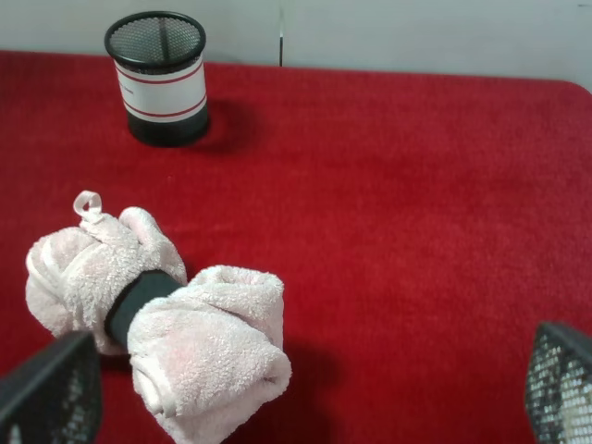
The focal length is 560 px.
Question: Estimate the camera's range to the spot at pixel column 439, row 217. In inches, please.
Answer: Its depth is about 20.0 inches.

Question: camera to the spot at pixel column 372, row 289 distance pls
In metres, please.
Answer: It's roughly 0.452 metres from the lens.

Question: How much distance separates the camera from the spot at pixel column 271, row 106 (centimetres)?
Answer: Around 60.6 centimetres.

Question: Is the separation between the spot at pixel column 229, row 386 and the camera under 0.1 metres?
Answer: No

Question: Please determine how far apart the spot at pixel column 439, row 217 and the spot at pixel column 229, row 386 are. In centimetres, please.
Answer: The distance is about 27.6 centimetres.

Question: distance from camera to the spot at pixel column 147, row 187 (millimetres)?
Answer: The depth is 517 millimetres.

